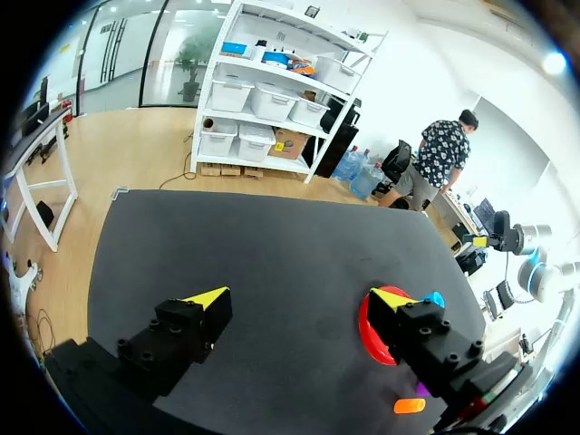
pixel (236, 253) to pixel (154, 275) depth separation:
9 cm.
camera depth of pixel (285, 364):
21 cm.
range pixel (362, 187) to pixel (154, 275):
201 cm.
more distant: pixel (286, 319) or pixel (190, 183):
Pixel (190, 183).
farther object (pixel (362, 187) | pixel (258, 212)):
Pixel (362, 187).
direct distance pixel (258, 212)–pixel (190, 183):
115 cm.
